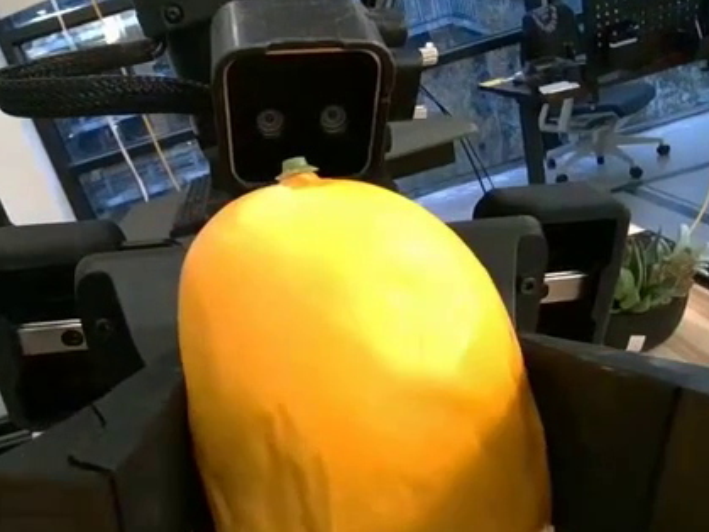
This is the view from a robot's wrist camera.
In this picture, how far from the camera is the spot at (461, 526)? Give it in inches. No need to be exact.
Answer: 3 inches.
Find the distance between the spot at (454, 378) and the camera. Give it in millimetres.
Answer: That's 78 millimetres.
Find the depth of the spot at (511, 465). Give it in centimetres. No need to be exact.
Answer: Estimated at 8 centimetres.
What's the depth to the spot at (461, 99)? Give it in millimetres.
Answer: 3498 millimetres, roughly.
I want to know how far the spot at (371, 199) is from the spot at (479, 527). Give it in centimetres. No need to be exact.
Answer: Best guess: 5 centimetres.
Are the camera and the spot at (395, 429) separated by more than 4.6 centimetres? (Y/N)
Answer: Y.
